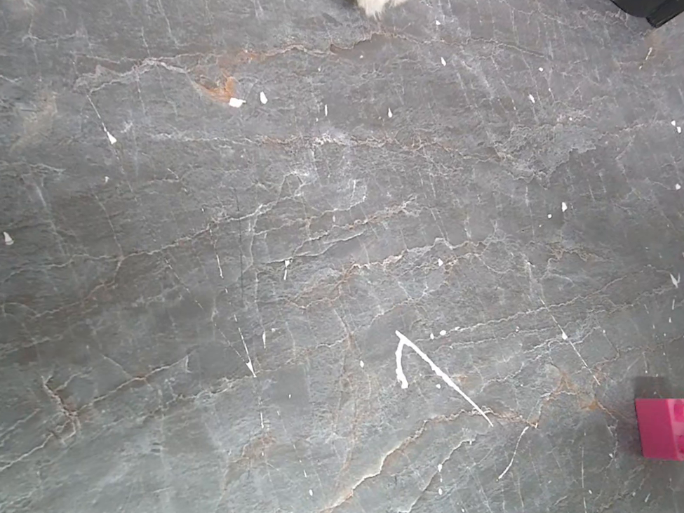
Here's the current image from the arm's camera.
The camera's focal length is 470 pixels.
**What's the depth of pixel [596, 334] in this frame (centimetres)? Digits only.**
30.1

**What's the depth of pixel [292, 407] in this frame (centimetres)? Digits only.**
19.2

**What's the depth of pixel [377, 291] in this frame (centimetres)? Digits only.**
22.8

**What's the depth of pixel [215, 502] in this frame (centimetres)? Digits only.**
16.8

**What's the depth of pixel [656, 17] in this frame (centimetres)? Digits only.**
42.5

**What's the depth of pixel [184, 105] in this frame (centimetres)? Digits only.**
20.2

